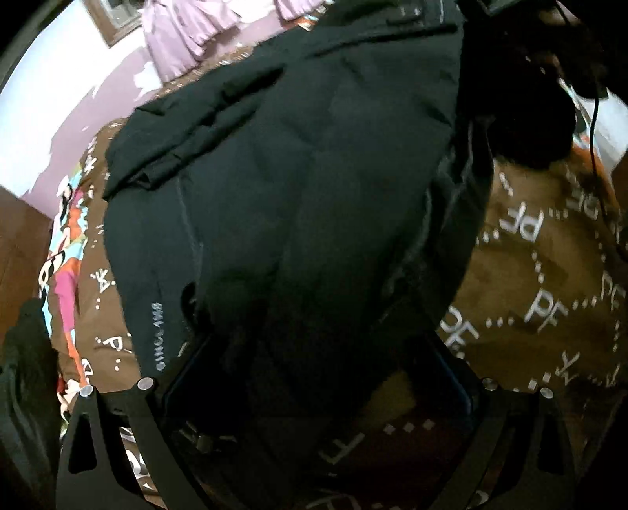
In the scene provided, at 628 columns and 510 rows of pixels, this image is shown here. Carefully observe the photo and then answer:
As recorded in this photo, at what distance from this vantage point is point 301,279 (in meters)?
0.11

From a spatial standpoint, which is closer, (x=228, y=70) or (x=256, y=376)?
(x=256, y=376)

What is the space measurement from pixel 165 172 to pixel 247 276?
16.9 cm

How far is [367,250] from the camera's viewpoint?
11.2 centimetres

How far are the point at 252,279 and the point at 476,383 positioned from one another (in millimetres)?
108

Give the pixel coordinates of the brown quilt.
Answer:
(550, 251)

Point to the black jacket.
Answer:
[314,177]

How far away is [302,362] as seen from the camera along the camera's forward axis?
99mm

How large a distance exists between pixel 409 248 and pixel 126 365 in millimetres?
253

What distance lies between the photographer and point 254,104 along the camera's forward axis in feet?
0.67

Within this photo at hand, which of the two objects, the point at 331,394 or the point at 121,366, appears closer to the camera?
the point at 331,394

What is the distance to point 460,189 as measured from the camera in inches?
4.97

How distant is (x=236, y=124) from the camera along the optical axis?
0.661ft

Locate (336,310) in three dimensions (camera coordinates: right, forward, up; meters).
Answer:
(0.009, 0.107, -0.021)

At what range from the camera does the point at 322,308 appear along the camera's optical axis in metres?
0.11

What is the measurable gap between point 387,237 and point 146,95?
1.36m

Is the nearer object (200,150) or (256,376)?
(256,376)

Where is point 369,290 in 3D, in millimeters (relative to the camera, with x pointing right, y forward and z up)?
(25, 110, -12)

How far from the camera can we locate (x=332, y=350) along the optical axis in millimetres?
102
